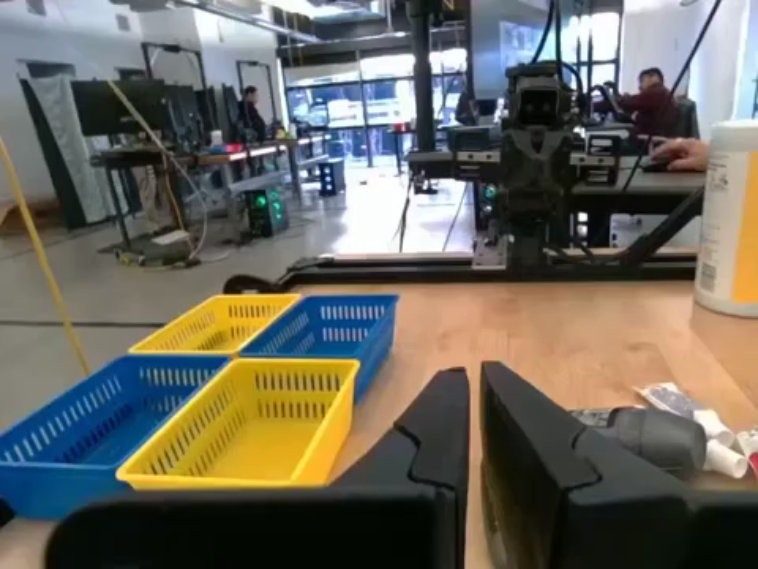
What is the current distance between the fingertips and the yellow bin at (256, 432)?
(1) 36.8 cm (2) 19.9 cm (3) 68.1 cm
1

